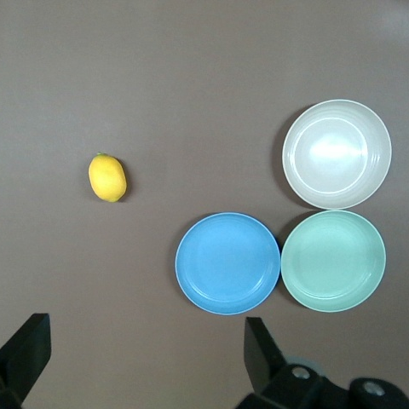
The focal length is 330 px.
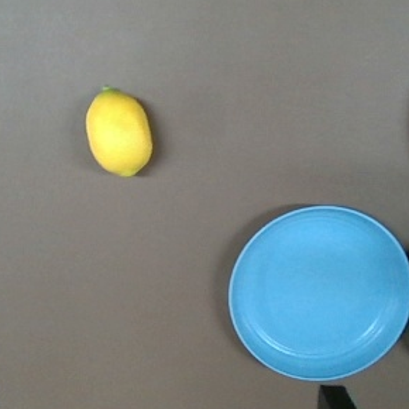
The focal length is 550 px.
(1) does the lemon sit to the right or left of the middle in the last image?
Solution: left
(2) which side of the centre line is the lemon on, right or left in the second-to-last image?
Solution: left
